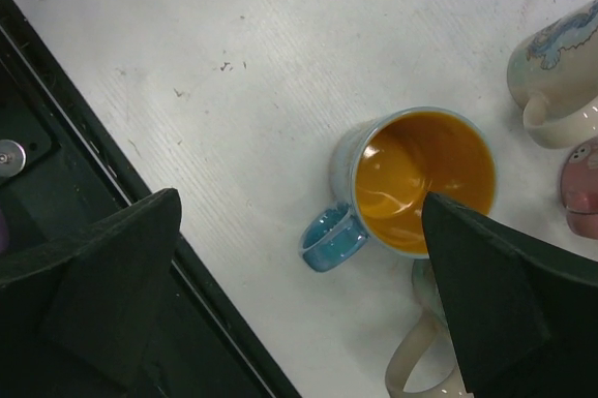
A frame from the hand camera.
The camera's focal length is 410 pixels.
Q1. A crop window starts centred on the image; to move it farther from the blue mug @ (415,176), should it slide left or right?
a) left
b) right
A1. a) left

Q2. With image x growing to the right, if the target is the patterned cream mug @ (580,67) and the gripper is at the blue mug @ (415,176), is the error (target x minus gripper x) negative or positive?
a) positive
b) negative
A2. a) positive

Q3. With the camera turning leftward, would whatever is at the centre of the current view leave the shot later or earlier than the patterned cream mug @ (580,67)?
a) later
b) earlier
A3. a) later

